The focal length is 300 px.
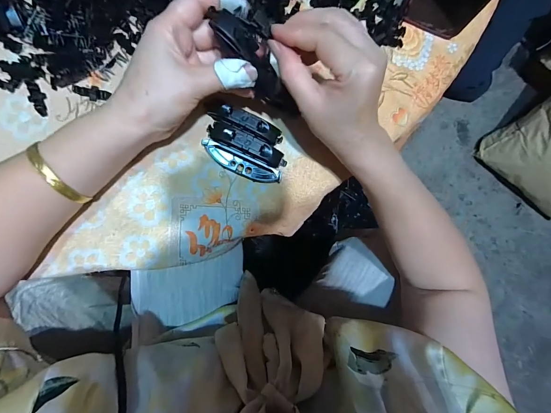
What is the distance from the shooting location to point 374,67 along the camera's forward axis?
0.651 feet

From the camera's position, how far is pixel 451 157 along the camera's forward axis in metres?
1.225

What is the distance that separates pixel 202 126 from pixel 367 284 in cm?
28.6

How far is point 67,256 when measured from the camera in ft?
0.906

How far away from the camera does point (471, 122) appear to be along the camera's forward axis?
4.106ft

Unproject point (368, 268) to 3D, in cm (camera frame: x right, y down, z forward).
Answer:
(12.6, 8.3, 39.5)

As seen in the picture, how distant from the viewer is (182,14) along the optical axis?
21.5 centimetres

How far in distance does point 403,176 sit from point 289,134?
12.1 centimetres

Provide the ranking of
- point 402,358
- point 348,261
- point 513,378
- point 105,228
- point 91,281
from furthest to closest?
point 513,378 > point 91,281 > point 348,261 > point 105,228 > point 402,358

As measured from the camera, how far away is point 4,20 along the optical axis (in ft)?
0.908

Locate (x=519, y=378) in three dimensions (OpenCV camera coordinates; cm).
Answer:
(105.8, 74.8, 124.0)

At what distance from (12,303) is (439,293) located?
0.664 meters

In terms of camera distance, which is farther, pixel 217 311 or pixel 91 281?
pixel 91 281

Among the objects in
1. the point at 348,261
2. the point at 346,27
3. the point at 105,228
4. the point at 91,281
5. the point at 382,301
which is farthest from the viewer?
the point at 91,281

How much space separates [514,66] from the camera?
138.6 cm

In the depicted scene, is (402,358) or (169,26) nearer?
(169,26)

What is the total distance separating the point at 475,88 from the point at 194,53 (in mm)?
671

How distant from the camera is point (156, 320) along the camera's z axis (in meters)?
0.372

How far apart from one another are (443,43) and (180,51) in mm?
307

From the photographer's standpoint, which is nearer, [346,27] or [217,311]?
[346,27]

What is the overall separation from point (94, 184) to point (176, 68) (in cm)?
11.5

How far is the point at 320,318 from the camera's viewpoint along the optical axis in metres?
0.330

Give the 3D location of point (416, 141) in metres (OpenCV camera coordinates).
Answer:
(0.617, -0.285, 1.269)
